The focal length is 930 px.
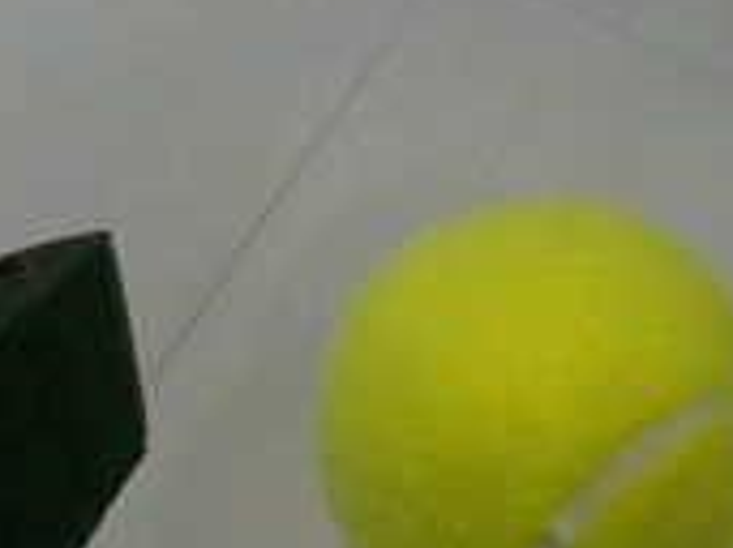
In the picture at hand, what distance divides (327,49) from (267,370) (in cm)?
7.6

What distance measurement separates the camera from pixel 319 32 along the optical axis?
21.4 cm

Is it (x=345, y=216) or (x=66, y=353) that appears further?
(x=345, y=216)

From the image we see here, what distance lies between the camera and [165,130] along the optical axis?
204 mm

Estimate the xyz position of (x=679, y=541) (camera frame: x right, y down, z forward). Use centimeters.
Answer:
(3.9, 3.3, 10.8)

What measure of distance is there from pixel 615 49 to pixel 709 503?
127 millimetres

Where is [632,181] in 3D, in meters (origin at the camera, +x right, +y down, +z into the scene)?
(0.056, -0.020, 0.193)

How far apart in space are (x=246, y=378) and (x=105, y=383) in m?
0.090

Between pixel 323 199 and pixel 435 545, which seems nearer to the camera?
pixel 435 545

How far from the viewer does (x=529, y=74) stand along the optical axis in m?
0.206

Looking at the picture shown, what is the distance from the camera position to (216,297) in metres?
0.186

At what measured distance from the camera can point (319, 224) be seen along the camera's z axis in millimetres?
192

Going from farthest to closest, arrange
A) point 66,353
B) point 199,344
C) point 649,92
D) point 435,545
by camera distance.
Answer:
point 649,92, point 199,344, point 435,545, point 66,353

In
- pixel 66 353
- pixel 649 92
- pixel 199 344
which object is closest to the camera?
pixel 66 353

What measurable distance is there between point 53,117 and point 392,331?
0.117 meters

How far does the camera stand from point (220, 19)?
0.217 meters

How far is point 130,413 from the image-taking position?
0.092 meters

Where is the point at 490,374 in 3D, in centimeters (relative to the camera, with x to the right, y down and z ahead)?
(1.5, 1.2, 10.9)

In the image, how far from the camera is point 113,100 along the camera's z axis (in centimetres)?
20.8

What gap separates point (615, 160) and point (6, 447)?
0.149 meters

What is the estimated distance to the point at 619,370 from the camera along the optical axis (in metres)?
0.108

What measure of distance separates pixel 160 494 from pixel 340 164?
0.245 ft
